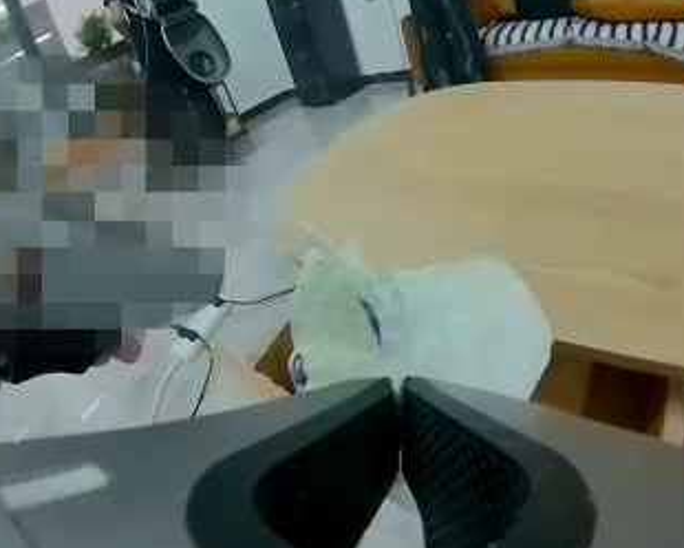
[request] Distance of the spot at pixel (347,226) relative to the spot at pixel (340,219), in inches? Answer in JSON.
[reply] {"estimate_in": 0.7}
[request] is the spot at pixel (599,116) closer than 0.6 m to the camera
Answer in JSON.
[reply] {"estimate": true}
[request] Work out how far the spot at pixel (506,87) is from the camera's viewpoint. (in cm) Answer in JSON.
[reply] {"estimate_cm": 46.0}
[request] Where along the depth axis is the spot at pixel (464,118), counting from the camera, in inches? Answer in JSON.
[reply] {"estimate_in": 16.7}
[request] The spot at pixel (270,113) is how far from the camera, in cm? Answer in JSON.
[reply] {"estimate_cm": 277.0}
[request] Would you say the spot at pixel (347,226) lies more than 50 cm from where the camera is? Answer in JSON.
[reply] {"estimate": false}
